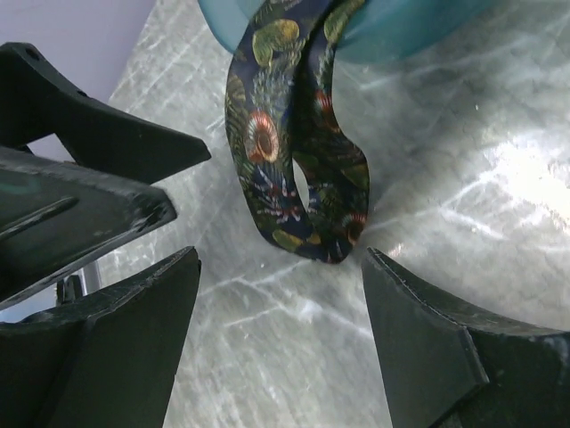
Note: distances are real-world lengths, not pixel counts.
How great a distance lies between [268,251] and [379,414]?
4.44 inches

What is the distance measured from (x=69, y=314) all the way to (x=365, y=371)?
0.146m

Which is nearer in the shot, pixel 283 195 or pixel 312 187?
pixel 283 195

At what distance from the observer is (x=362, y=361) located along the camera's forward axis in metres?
0.180

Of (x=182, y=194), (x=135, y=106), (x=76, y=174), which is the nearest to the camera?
(x=76, y=174)

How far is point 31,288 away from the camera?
0.132 metres

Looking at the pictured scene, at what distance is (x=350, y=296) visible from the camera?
18.9 centimetres

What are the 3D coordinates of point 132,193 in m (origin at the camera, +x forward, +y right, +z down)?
(0.131, -0.060, -0.007)

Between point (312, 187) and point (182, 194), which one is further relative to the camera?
point (182, 194)

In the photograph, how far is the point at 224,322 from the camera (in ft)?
0.842

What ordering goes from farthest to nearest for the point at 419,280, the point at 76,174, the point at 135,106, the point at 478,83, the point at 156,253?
the point at 135,106 → the point at 156,253 → the point at 478,83 → the point at 76,174 → the point at 419,280

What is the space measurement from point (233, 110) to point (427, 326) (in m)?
0.103

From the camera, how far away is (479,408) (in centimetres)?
6.1

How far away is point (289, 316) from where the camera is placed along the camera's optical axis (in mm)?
216

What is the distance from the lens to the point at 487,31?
0.512 ft

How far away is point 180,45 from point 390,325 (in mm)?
344

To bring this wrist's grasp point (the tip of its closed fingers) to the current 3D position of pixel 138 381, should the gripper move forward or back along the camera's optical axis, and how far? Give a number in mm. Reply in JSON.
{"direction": "back", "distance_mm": 56}

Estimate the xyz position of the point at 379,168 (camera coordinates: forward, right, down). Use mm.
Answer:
(185, 47, -23)

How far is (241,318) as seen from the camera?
24.5 centimetres

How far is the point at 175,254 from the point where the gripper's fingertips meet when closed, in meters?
0.042

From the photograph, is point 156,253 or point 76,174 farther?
point 156,253

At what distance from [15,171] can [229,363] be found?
184mm

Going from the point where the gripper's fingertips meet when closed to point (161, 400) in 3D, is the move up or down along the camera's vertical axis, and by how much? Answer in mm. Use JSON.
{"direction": "down", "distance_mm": 41}

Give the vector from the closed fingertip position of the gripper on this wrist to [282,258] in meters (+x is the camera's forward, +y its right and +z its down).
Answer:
(0.076, 0.000, 0.011)

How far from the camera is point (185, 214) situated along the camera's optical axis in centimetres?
30.7

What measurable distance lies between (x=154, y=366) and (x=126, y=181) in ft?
0.226

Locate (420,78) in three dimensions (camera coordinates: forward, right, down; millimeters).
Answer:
(175, 65, -67)
